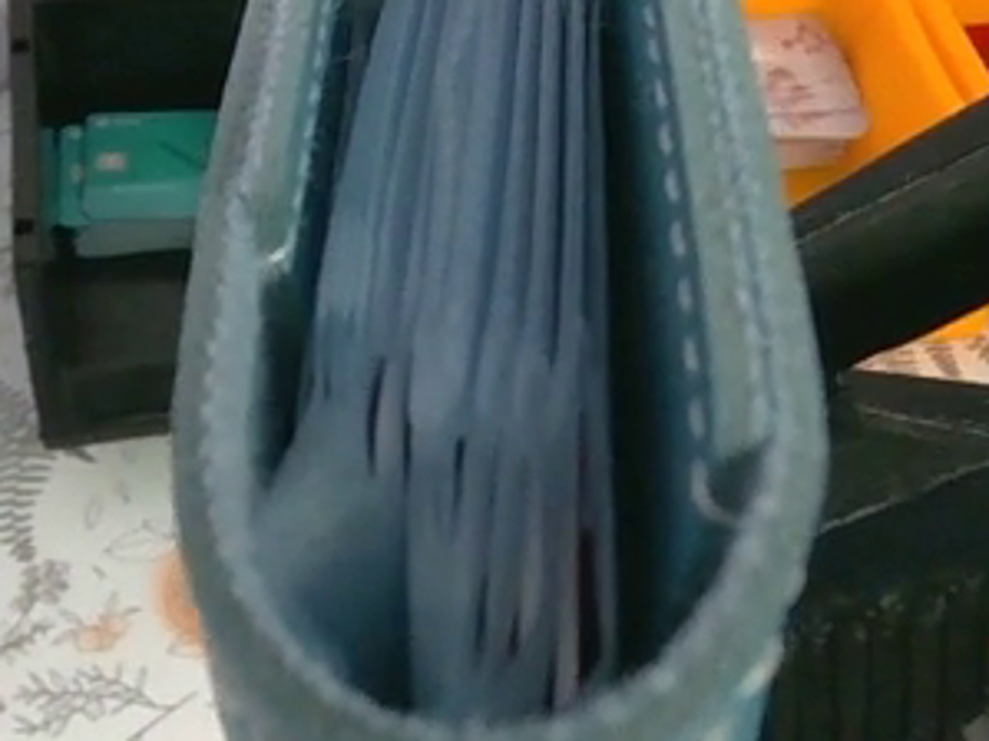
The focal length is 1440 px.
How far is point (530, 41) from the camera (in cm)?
6.8
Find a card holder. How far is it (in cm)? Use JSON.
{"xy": [497, 411], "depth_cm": 5.3}
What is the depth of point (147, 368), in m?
0.504
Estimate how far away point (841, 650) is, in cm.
7.3
